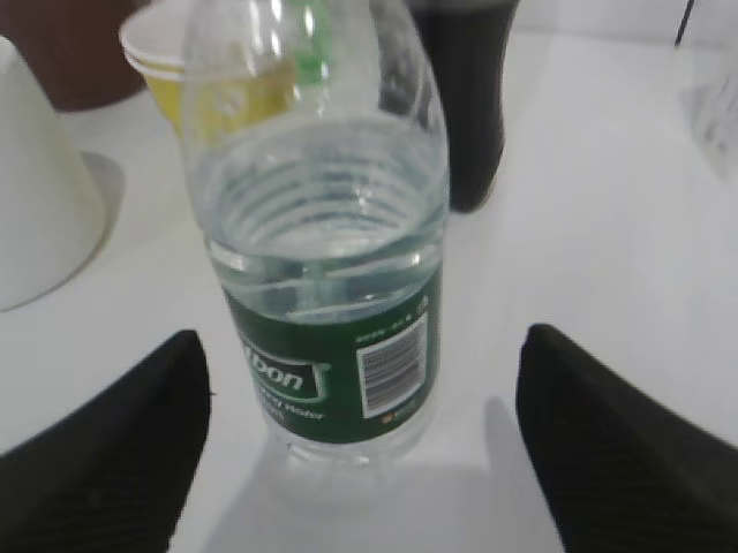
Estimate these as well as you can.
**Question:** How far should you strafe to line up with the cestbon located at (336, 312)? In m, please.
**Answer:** left: 0.006

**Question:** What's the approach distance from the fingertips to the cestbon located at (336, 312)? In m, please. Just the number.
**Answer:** 0.006

